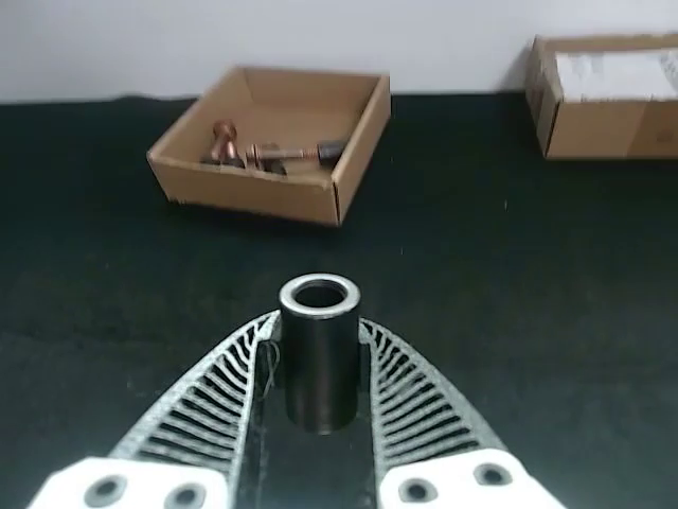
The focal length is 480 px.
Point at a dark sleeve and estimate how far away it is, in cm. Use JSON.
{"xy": [318, 349], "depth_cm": 11.4}
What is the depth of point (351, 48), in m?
0.452
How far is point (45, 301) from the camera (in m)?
0.327
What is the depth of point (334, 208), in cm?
33.9
